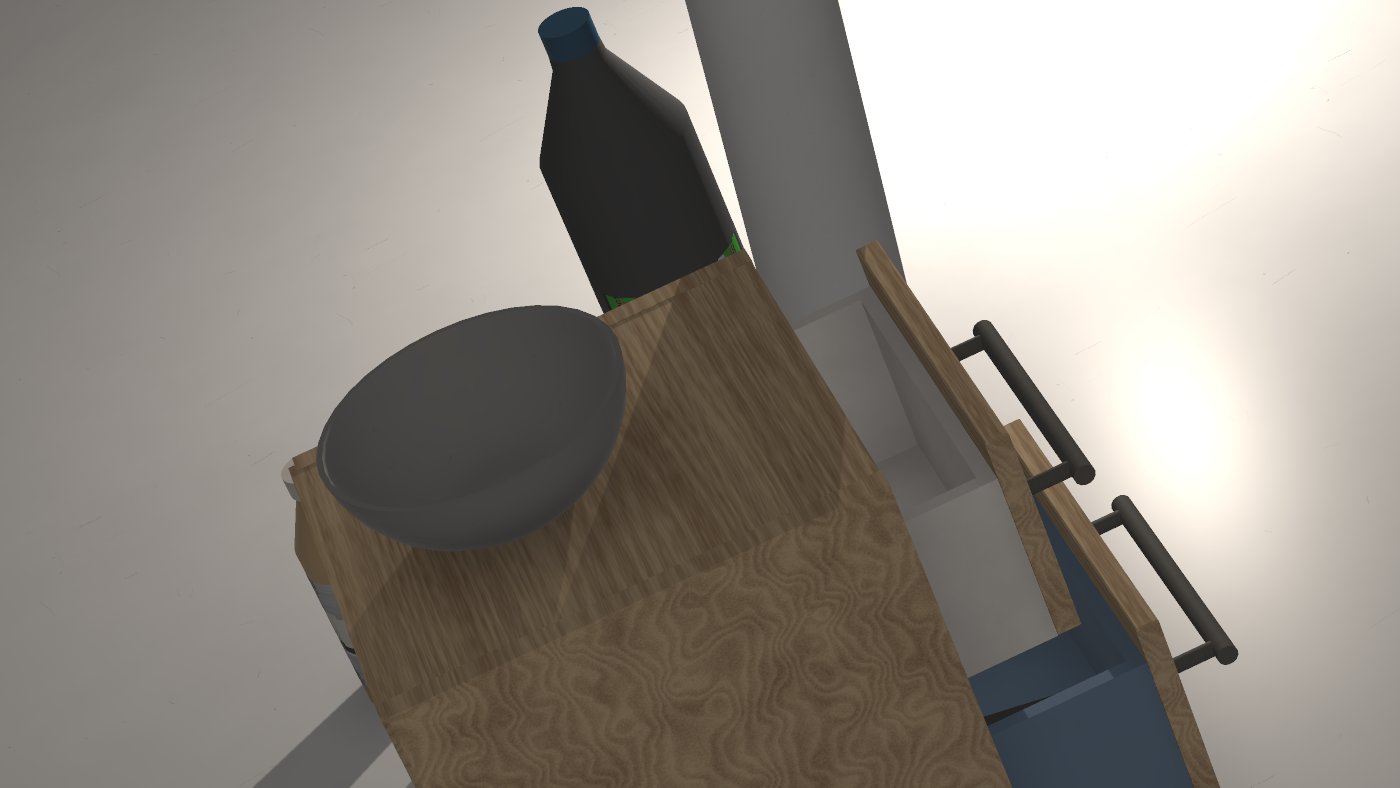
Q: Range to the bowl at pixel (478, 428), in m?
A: 2.00
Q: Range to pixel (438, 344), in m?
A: 2.00
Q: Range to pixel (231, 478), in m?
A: 2.61
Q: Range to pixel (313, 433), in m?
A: 2.62
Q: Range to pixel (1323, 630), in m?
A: 2.13
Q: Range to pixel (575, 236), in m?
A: 2.31
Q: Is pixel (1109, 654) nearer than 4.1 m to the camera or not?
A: yep
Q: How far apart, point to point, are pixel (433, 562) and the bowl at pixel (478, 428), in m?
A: 0.09
